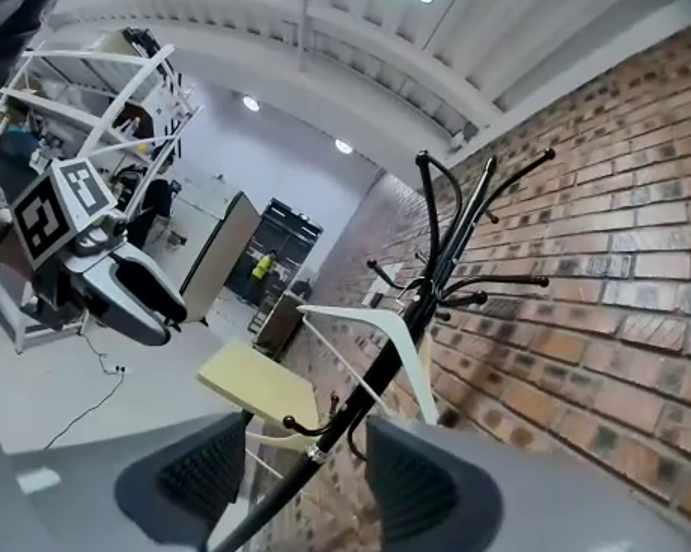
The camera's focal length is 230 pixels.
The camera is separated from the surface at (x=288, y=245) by 14.2 feet.
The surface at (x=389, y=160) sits 5.9 feet from the camera.
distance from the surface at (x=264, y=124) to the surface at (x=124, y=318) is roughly 18.6 feet
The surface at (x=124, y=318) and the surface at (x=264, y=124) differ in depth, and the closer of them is the surface at (x=124, y=318).
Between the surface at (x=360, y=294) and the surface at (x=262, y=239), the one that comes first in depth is the surface at (x=360, y=294).
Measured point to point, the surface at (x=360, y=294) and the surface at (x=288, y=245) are 9.8 feet apart.
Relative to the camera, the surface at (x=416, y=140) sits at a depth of 5.2 feet.
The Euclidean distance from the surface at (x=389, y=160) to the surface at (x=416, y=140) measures 0.9 feet.
